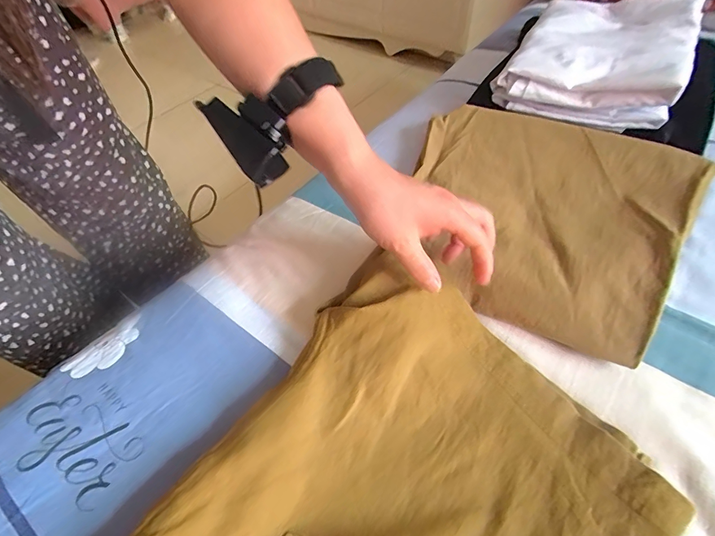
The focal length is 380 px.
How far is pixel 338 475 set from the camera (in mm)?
271

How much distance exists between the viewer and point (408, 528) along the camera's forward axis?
248 millimetres

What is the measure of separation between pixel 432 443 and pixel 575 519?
95 mm

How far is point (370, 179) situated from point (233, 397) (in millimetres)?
209

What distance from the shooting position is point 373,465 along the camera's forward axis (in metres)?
0.28

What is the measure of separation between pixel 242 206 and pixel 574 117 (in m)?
0.60

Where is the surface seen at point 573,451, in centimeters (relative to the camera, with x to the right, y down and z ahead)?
(14.9, 12.7, 27.1)

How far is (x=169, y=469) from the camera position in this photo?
0.28 metres

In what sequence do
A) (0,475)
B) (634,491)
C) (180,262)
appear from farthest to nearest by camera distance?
(180,262)
(0,475)
(634,491)

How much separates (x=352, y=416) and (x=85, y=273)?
62.8 centimetres

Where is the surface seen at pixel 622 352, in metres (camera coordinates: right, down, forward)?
(0.202, 0.065, 0.300)

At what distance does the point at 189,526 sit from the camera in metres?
0.23

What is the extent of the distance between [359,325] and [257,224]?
22.5cm

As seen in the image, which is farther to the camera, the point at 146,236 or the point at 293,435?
the point at 146,236

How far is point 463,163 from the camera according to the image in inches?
18.61

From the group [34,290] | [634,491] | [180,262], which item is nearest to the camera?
[634,491]

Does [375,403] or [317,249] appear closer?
[375,403]

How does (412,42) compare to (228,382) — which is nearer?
(228,382)

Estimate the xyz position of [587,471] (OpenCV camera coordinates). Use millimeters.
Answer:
(153, 136, 261)

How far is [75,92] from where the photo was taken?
1.429 ft

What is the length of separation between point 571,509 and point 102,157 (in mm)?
600

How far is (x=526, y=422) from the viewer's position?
0.941 feet

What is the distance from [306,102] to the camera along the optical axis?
27.8 cm
